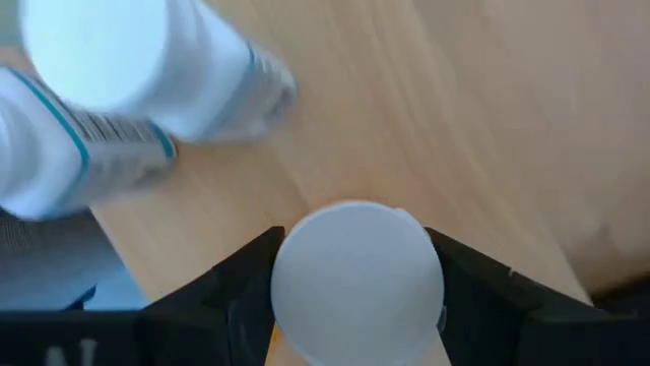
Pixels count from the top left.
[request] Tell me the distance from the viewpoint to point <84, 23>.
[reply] Approximately 7.5 centimeters.
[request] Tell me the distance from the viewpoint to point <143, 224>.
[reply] Approximately 17.6 centimeters.
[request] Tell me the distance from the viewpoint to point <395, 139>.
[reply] Approximately 14.8 centimeters.
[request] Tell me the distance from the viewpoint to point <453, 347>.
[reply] Approximately 8.4 centimeters.
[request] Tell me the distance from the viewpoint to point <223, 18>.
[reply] Approximately 15.4 centimeters.
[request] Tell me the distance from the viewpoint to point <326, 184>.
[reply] Approximately 15.6 centimeters.
